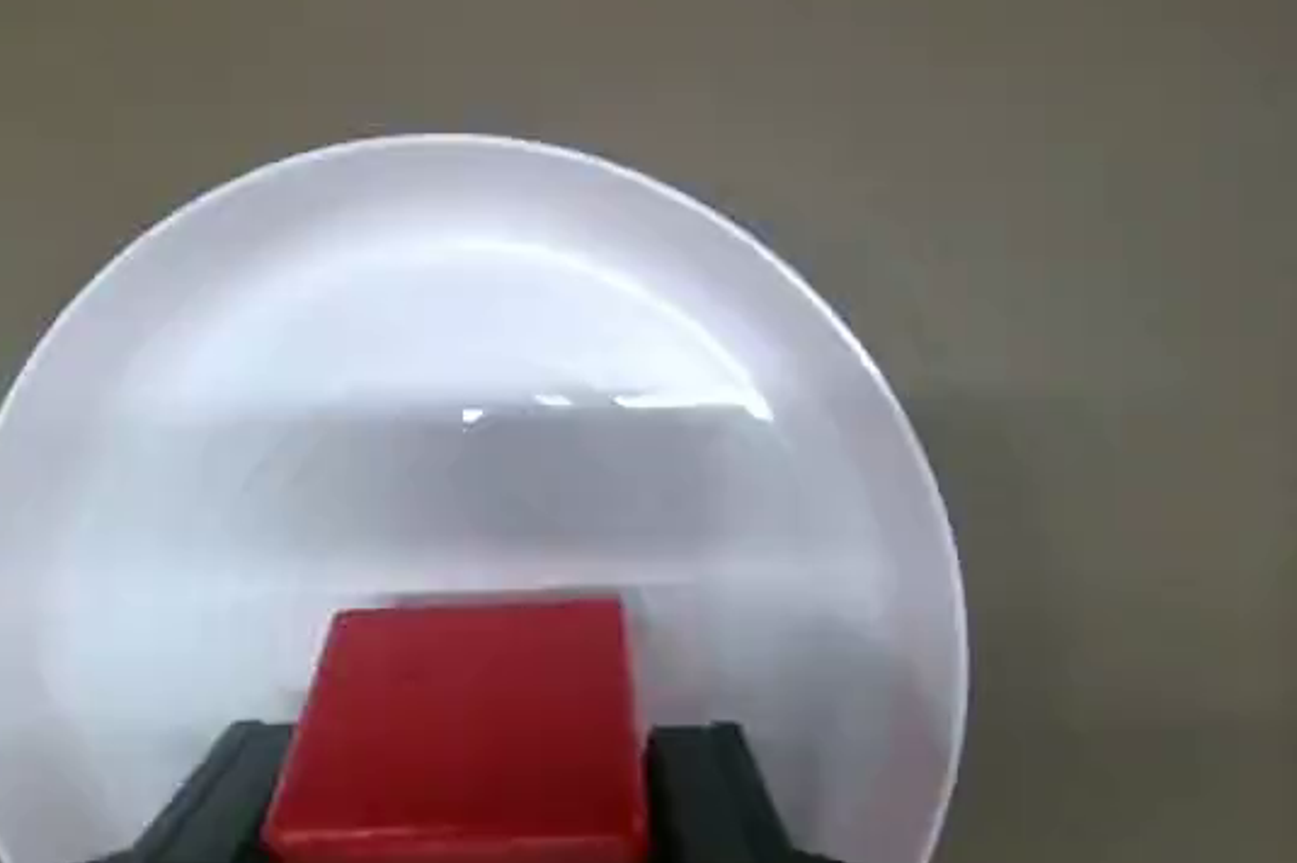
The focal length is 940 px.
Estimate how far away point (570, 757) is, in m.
0.124
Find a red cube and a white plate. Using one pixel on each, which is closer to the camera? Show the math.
Red cube: pixel (469, 772), depth ≈ 12.2 cm
White plate: pixel (469, 335), depth ≈ 17.6 cm
Compare the depths: 12.2 < 17.6
Answer: red cube
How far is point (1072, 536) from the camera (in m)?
0.174
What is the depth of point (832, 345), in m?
0.158
